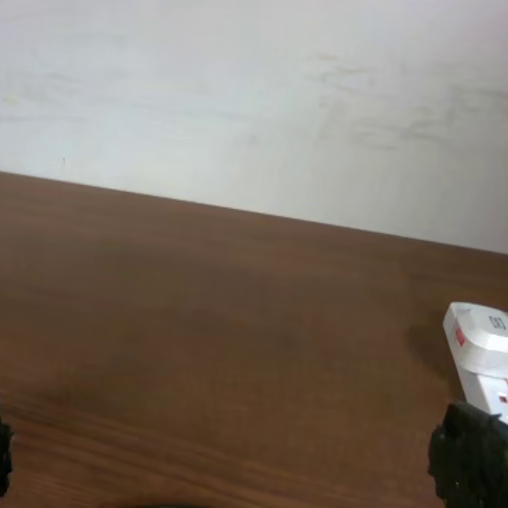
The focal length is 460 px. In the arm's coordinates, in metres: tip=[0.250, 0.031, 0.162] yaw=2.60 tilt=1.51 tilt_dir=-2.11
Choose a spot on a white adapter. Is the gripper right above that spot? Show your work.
White adapter: at (505, 354)
Where the gripper would land: below the image
Gap right in the image ~ 0.210 m
Gap up in the image ~ 0.189 m
Image right, in the arm's axes = (cos(yaw), sin(yaw)) = (cos(2.60), sin(2.60)) = (-0.857, 0.516)
Image up, in the arm's axes = (-sin(yaw), cos(yaw)) = (-0.516, -0.857)
Move = gap right * image right + gap up * image up = 0.210 * (-0.857, 0.516) + 0.189 * (-0.516, -0.857) = (-0.277, -0.054) m
New position = tip + move = (0.250, 0.031) + (-0.277, -0.054) = (-0.027, -0.023) m
Distance to move = sqrt((-0.277)**2 + (-0.054)**2) = 0.282 m
Lined up (within 0.02 m)? 0.282 >= 0.02, so no
